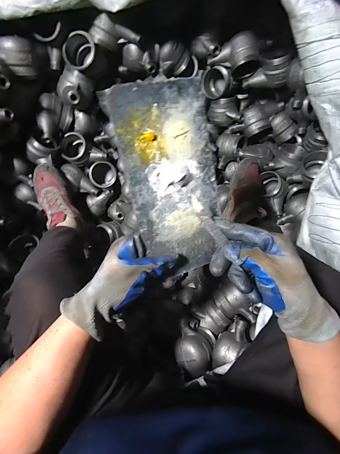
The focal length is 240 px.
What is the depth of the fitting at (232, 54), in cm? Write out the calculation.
Endpoints: (213, 65), (248, 31)
Actual size ≈ 12.7 cm
Size in pixels = √((248 - 213)² + (65 - 31)²) = 49 px
Depth = focal length × actual size / size in pixels = 240 × 12.7 / 49 = 62.2 cm
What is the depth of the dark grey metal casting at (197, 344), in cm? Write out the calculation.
Endpoints: (205, 328), (193, 378)
Actual size ≈ 11.6 cm
Size in pixels = √((205 - 193)² + (378 - 328)²) = 51 px
Depth = focal length × actual size / size in pixels = 240 × 11.6 / 51 = 54.6 cm
